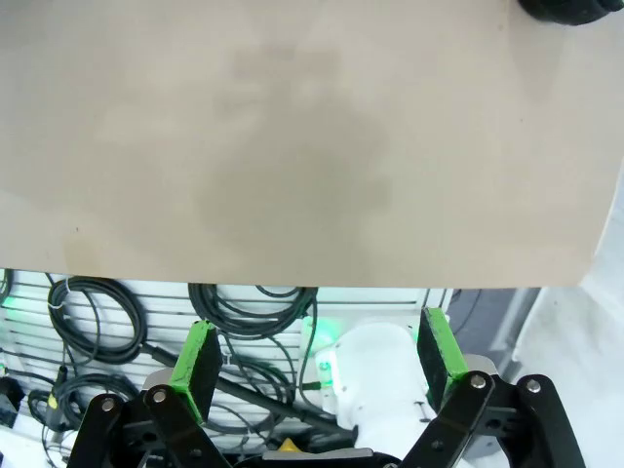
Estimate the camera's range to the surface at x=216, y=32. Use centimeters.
22.7 centimeters
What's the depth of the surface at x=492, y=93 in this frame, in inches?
10.3 inches
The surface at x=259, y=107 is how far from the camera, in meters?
0.256 meters
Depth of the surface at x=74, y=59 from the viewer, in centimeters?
21.8 centimeters
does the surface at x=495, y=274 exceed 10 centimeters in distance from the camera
Yes
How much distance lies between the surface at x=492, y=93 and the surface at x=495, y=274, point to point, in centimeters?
18.9 centimeters
